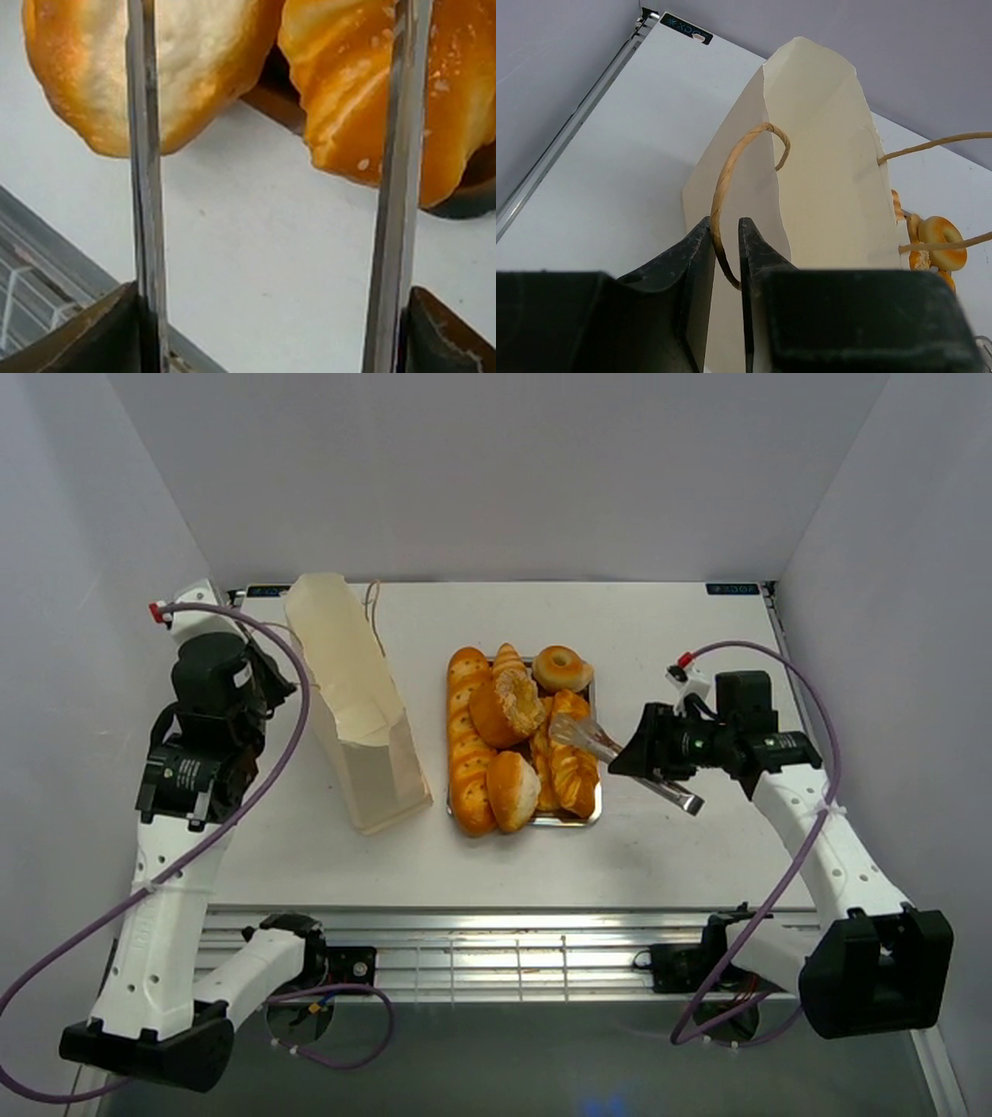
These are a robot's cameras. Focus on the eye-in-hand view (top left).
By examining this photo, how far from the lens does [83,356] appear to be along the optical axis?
0.351 feet

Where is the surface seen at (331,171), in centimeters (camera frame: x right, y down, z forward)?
(2.8, -0.5, 25.6)

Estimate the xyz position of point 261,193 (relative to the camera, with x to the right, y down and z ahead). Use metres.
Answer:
(0.007, 0.004, 0.355)

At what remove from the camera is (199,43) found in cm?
27.5

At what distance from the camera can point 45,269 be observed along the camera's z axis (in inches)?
19.43

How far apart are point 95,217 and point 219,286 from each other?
10.0 centimetres

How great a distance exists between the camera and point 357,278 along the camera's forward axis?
0.32 meters

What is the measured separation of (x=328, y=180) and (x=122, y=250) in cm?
15.0

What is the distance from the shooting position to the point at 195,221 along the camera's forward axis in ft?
1.27

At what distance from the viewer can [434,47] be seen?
23.3cm

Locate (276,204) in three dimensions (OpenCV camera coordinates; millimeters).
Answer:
(14, 8, 349)

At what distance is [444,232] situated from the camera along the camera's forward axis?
29.3 cm

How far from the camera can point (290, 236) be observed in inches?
13.62

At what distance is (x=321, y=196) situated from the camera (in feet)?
1.09

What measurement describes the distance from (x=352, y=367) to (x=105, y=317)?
0.749 feet

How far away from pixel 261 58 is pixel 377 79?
0.07 metres
